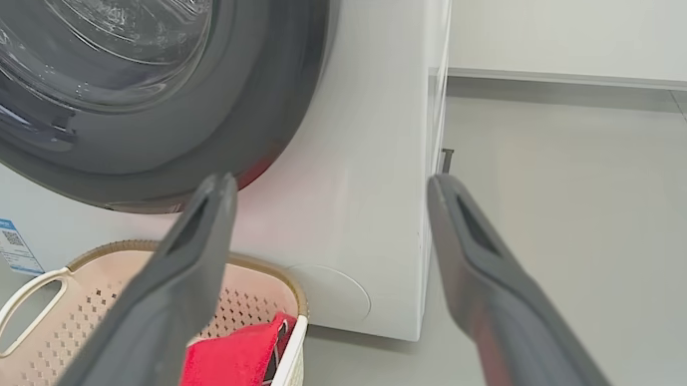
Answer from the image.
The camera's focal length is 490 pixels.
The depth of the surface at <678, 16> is 80.7 cm.
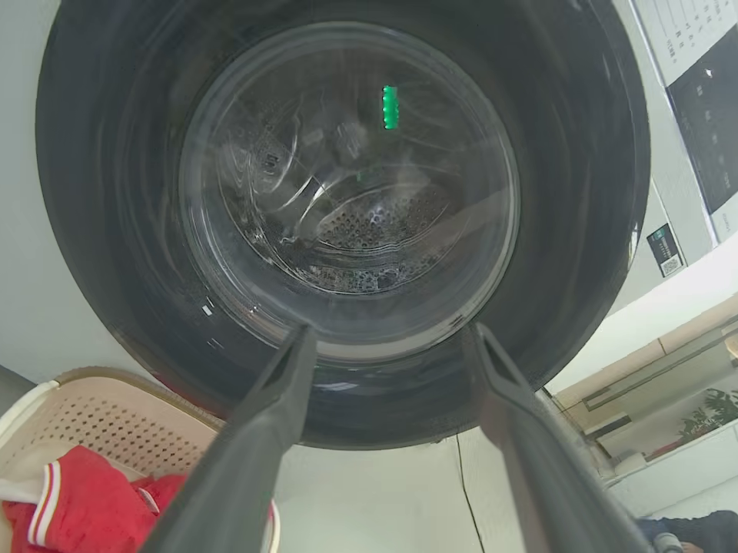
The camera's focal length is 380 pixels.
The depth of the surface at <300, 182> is 35.0 cm.
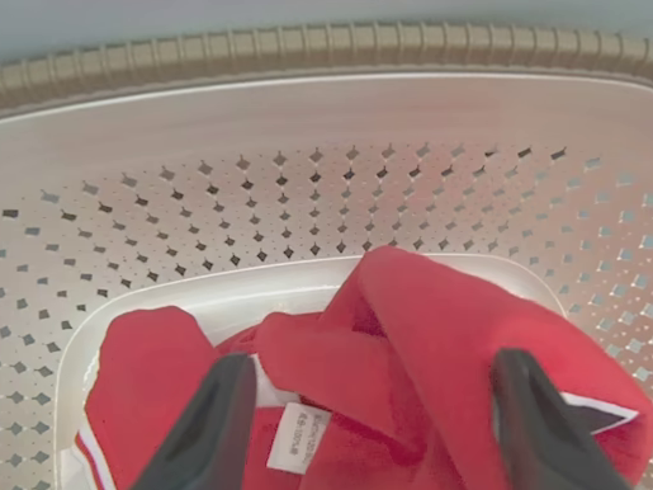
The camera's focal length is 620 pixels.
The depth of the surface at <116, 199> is 19.9 cm.
